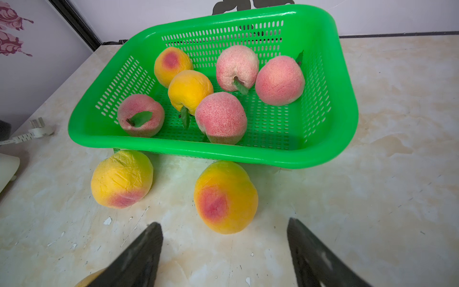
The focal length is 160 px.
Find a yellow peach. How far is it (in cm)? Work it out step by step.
Position in the image: (225, 190)
Edge pixels: (198, 213), (251, 182)
Size in the image = sqrt((251 - 198)^2 + (213 - 182)^2) = 61 px
Actual size ≈ 6.8 cm
Distance = focal length * actual size / size in the image = 160 * 6.8 / 61 = 17.8 cm
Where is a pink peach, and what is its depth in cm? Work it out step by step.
Position in the image: (220, 116)
Edge pixels: (204, 97), (240, 139)
Size in the image = sqrt((240 - 204)^2 + (139 - 97)^2) = 55 px
Actual size ≈ 7.6 cm
Distance = focal length * actual size / size in the image = 160 * 7.6 / 55 = 22.1 cm
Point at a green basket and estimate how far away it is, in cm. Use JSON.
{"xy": [297, 135], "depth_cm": 25.5}
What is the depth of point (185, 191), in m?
0.254
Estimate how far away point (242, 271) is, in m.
0.191
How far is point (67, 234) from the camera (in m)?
0.258
